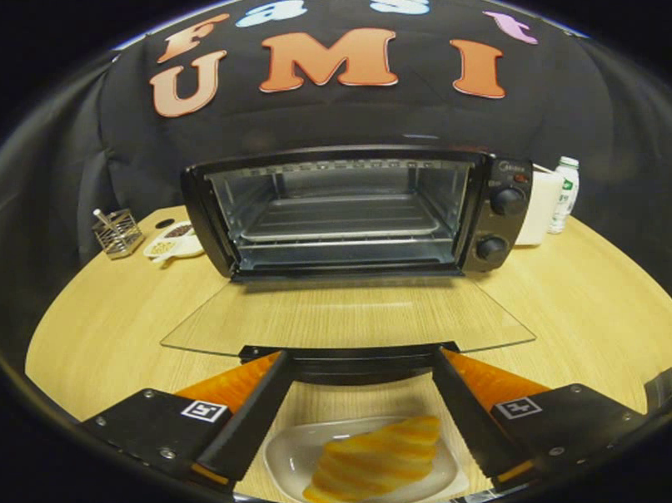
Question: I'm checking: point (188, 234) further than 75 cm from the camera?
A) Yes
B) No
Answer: B) No

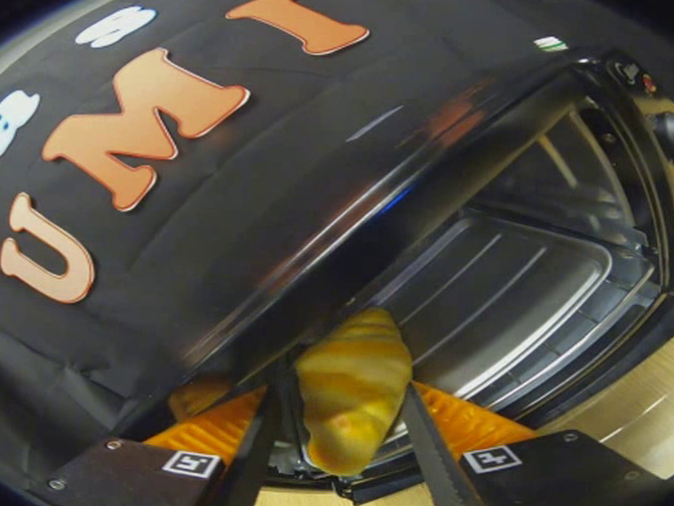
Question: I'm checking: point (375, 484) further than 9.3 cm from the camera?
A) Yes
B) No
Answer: A) Yes

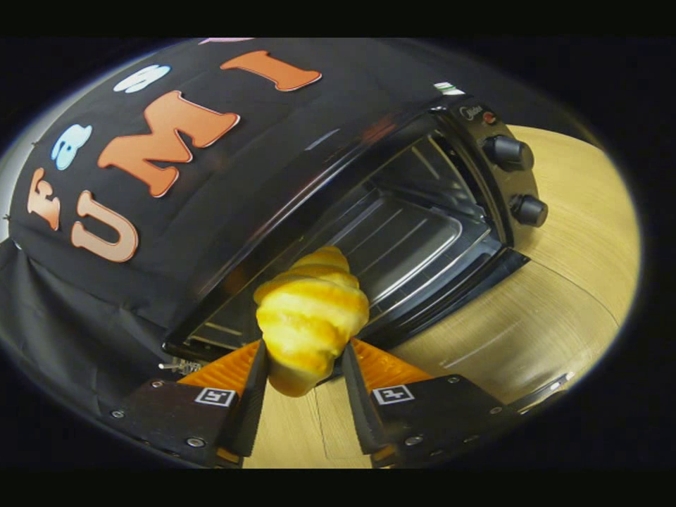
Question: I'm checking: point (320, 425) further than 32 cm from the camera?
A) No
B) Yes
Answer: A) No

